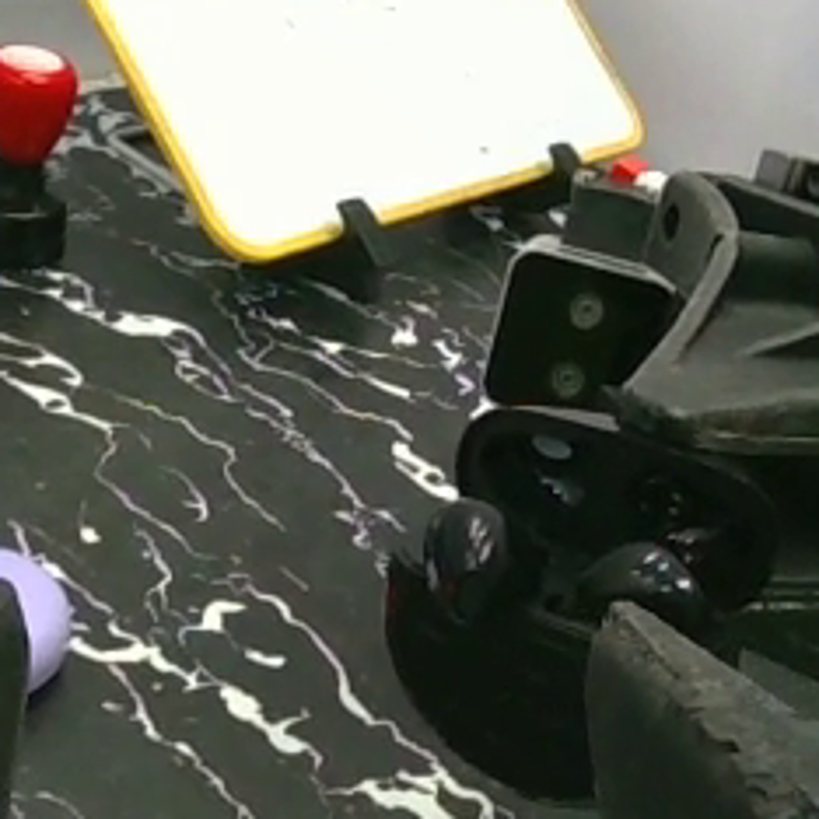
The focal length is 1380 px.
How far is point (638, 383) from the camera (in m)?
0.192
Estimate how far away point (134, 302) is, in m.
0.519
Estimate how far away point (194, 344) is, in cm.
50.5
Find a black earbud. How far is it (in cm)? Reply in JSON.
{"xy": [467, 540], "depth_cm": 18.1}
